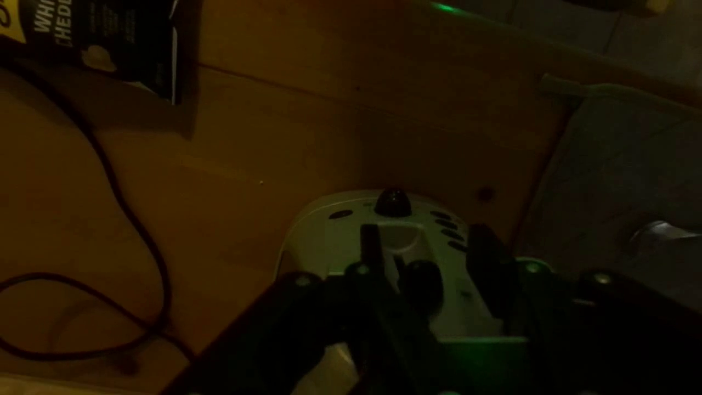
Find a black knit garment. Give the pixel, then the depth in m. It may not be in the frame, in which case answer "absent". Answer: absent
does the black knob located at (392,202) exceed 0.1 meters in distance from the camera
It may not be in the frame, in which case answer "absent". Answer: yep
I'm checking: the spot at (104,141) further than 0.6 meters from the camera? Answer: nope
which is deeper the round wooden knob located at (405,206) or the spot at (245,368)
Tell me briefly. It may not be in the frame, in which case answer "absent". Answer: absent
